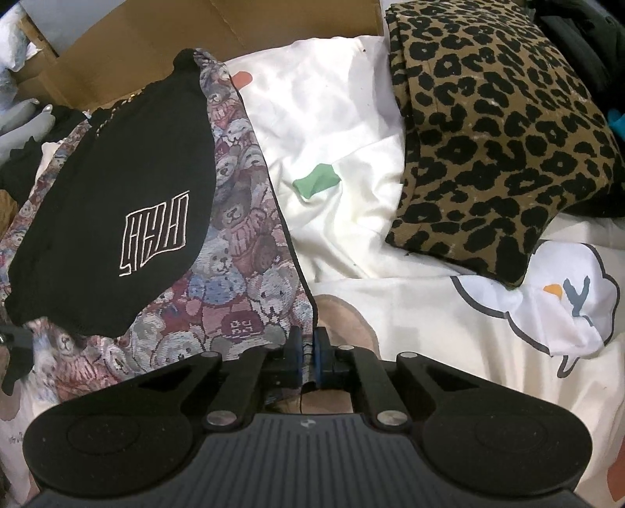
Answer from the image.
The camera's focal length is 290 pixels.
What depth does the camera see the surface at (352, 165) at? Looks like 0.215 metres.
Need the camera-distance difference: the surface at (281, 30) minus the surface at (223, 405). by 0.282 metres
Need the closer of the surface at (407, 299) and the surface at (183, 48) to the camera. Looks like the surface at (407, 299).
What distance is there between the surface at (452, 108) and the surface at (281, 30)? approx 0.342 metres
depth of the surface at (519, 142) I'd say 0.148 metres.
